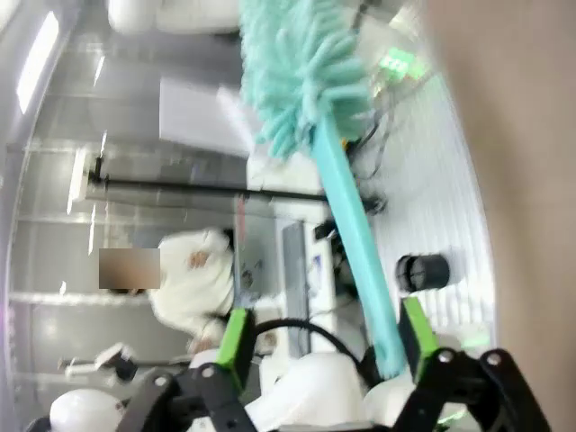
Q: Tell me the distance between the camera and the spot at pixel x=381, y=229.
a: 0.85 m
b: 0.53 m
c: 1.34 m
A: a
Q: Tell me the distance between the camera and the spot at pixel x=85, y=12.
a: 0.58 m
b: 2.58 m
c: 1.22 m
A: b
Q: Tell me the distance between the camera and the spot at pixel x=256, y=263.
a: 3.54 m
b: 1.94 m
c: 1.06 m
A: c
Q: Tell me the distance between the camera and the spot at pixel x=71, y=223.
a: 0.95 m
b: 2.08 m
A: b
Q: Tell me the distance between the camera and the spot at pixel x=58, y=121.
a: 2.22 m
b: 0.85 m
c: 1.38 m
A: a
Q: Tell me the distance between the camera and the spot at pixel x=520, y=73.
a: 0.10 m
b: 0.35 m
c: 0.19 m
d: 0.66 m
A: b
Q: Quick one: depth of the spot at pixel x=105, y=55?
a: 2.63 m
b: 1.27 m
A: a
